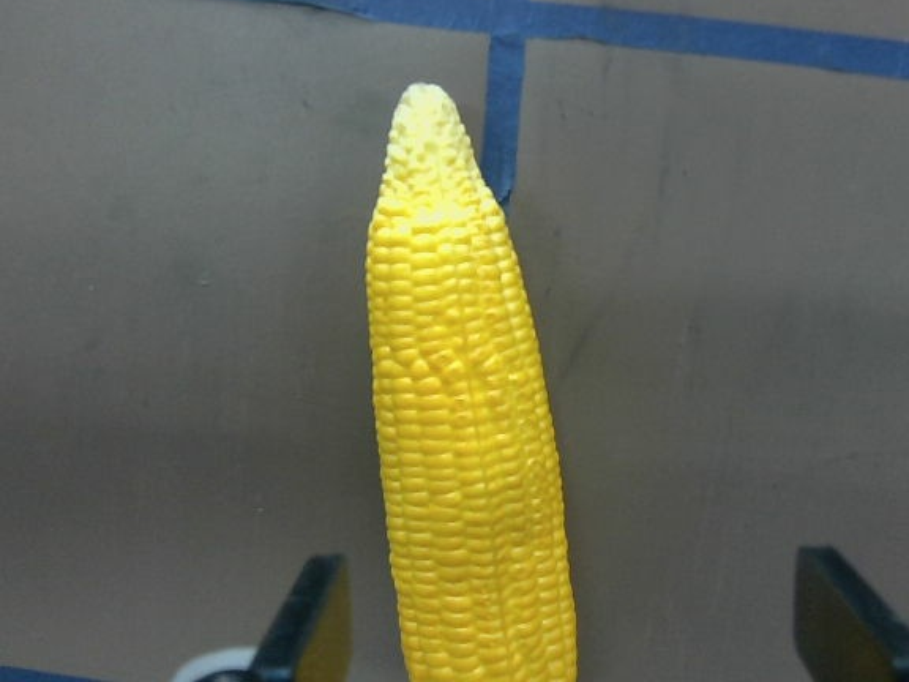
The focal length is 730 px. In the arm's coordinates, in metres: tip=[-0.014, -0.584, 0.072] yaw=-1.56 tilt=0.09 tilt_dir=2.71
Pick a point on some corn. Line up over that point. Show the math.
Corn: pixel (471, 477)
Where the gripper would land: (559, 484)
Offset right in the image: about -0.023 m
Offset up in the image: about 0.008 m
Image right, in the arm's axes = (cos(yaw), sin(yaw)) = (cos(-1.56), sin(-1.56)) = (0.011, -1.000)
Image up, in the arm's axes = (-sin(yaw), cos(yaw)) = (1.000, 0.011)
Move = offset right * image right + offset up * image up = -0.023 * (0.011, -1.000) + 0.008 * (1.000, 0.011) = (0.008, 0.023) m
Goal = tip + move = (-0.014, -0.584) + (0.008, 0.023) = (-0.006, -0.561) m
Length of the move = sqrt(0.008^2 + 0.023^2) = 0.024 m
Lined up before the move (within 0.02 m)? 0.024 >= 0.02, so no
